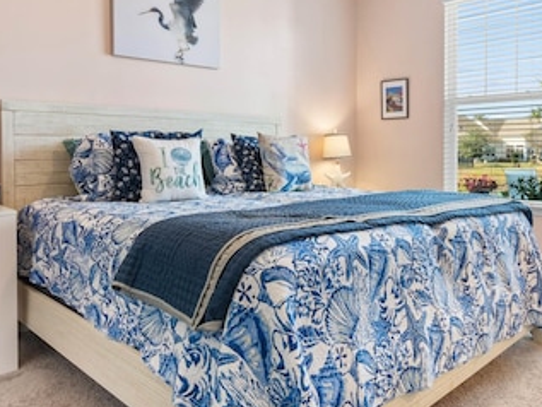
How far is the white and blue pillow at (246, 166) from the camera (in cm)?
321.7
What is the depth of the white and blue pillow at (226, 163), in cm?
308.8
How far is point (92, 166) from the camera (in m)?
2.613
